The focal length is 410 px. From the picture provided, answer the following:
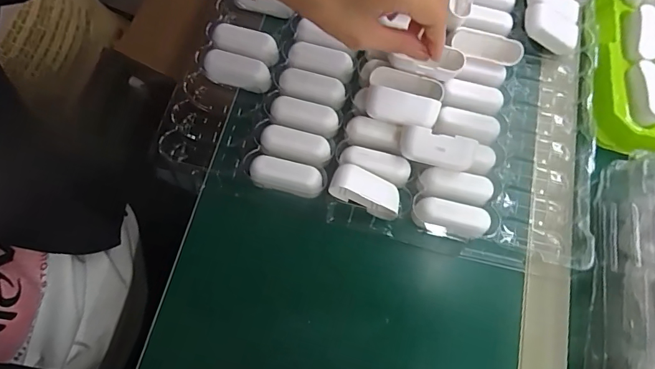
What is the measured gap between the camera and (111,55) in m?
0.820

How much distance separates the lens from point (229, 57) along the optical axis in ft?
1.274

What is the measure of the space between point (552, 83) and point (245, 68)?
1.028 ft

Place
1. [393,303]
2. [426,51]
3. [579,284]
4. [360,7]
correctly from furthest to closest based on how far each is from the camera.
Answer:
[579,284] > [393,303] > [426,51] > [360,7]

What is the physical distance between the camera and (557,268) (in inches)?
14.37

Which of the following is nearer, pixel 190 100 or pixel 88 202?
pixel 190 100

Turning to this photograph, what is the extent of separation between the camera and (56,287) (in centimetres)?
32.4

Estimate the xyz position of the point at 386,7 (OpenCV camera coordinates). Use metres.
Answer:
(0.040, -0.120, 0.277)

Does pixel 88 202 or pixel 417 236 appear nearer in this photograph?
pixel 417 236

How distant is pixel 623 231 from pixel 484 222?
136 millimetres

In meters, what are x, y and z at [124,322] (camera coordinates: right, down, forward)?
(-0.223, 0.152, 0.451)

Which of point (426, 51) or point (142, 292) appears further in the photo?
point (142, 292)

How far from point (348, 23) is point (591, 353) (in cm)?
33.7

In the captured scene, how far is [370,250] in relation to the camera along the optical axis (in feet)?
1.198

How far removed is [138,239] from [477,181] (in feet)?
1.227

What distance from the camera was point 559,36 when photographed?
41.6 cm

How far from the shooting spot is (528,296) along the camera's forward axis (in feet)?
1.183

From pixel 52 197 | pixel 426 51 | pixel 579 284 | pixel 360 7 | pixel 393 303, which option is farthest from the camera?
pixel 52 197

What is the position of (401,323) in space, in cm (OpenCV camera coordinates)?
(6.5, 12.0, 35.6)

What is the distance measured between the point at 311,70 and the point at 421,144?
0.128 meters

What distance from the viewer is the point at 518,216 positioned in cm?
37.9

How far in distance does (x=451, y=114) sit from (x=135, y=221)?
36.5 centimetres

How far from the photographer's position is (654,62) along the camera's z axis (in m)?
0.409
